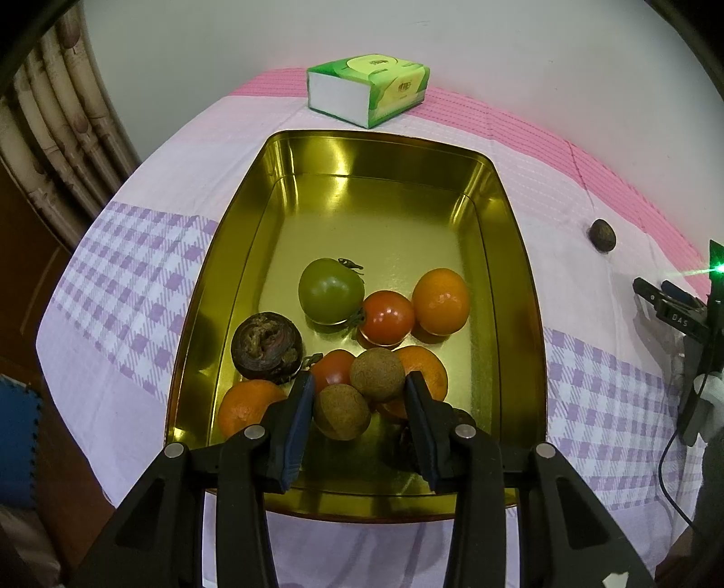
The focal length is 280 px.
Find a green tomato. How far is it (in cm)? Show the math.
Location: (331, 291)
Edges: (331, 258), (331, 326)
Size in the image = 326 - 258 = 68 px
Real size ≈ 3.7 cm
Distance = focal length * real size / size in the image = 280 * 3.7 / 68 = 15.2 cm
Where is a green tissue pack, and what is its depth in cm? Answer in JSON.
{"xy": [369, 88], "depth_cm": 21.9}
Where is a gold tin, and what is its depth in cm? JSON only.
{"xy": [521, 290], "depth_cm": 14.3}
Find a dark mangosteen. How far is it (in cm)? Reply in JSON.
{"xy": [266, 346], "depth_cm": 13.6}
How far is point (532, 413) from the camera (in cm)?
11.5
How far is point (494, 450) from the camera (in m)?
0.07
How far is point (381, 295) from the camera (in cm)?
14.9
